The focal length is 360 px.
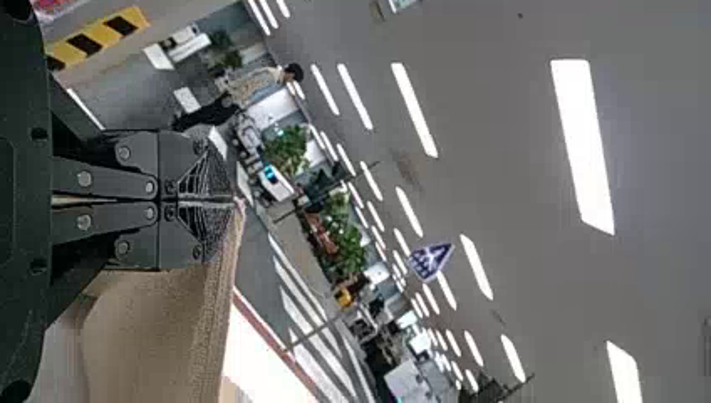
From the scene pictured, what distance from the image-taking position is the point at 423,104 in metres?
4.227

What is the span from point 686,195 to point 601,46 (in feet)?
2.960

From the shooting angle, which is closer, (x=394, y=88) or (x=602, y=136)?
(x=602, y=136)

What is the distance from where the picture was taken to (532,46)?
226.3cm

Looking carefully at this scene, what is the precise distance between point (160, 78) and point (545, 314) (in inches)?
251.00

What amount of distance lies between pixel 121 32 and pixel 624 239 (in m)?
3.259

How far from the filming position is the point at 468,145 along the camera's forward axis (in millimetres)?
3753

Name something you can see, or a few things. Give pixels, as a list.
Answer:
- towel [158, 328]

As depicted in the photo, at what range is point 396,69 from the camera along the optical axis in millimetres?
4243

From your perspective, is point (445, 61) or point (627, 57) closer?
point (627, 57)

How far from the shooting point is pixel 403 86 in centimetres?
434.8

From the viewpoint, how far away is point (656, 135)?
1.848m

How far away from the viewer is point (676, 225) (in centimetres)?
203.7

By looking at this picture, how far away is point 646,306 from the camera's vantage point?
103.66 inches

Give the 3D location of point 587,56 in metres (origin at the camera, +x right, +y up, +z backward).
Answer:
(1.259, 0.780, -1.952)

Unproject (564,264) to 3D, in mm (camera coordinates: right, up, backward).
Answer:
(1912, -591, -3308)

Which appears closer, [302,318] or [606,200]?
[606,200]

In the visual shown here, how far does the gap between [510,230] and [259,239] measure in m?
3.647
